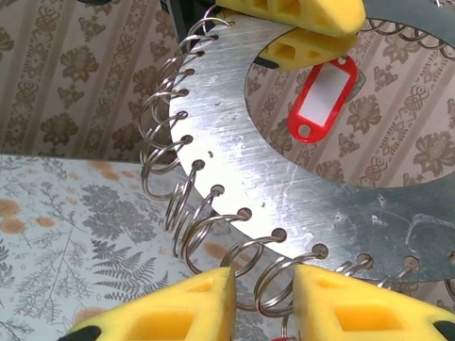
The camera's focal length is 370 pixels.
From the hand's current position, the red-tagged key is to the right.
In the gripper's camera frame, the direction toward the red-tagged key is up.
